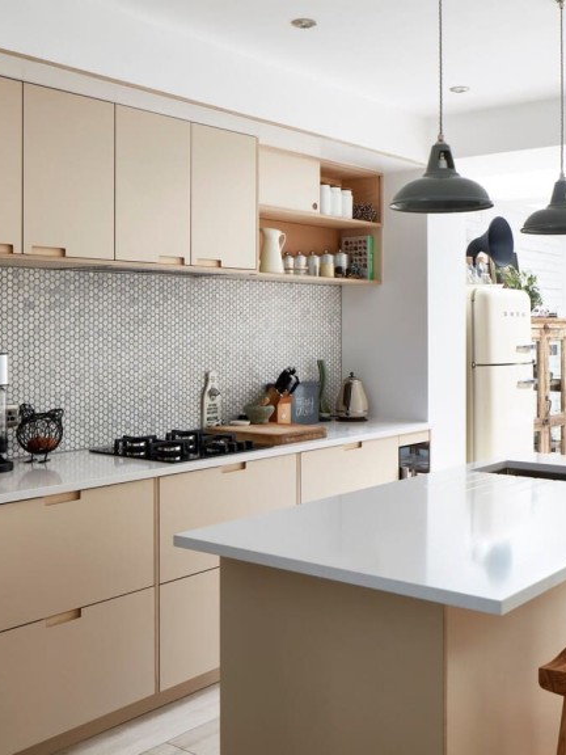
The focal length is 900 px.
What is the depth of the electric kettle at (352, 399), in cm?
503.1
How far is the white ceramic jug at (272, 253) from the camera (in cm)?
436.3
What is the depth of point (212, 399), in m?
4.422
